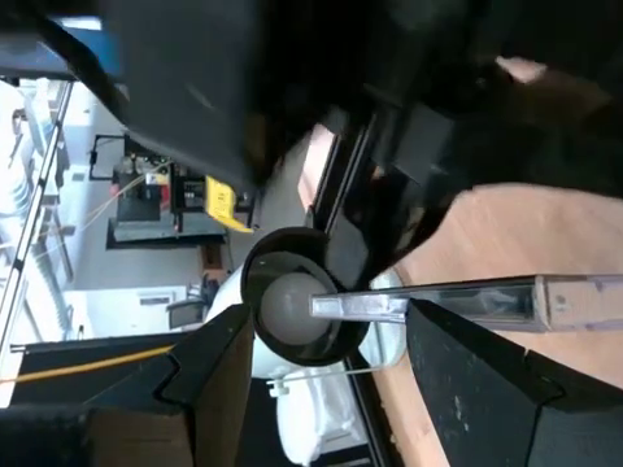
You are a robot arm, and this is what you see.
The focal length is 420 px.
| depth at the spot at pixel [470, 232] (inches) | 9.9 |
| depth at the spot at pixel [497, 444] (inches) | 2.8 |
| proximity winner the spot at pixel [483, 179] vs the spot at pixel [174, 445] | spot at pixel [174, 445] |
| range to the spot at pixel [183, 406] (inches) | 2.2 |
| the spot at pixel [208, 436] distance to camera (inches) | 2.6 |
